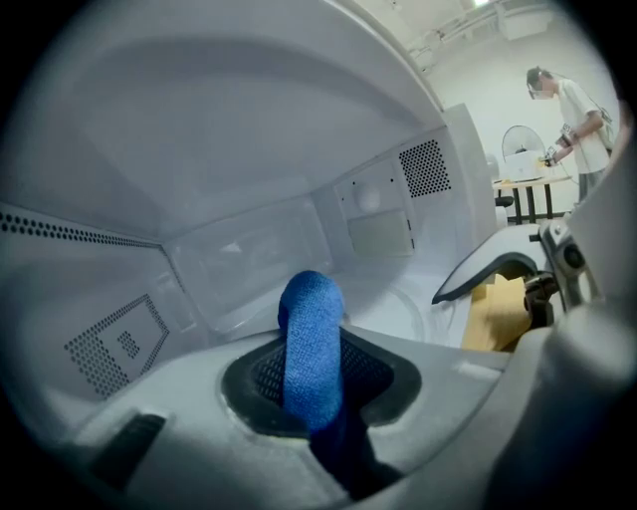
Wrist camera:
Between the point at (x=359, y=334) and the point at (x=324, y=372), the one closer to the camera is the point at (x=324, y=372).
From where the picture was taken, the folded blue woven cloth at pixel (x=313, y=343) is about 6 centimetres away.
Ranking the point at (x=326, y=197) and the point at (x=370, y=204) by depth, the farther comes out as the point at (x=326, y=197).
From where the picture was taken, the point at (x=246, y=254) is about 26 centimetres away.
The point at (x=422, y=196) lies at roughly 15 centimetres from the camera.
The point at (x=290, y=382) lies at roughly 6 centimetres from the camera.
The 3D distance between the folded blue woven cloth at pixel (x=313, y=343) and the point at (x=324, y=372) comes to 2 centimetres.
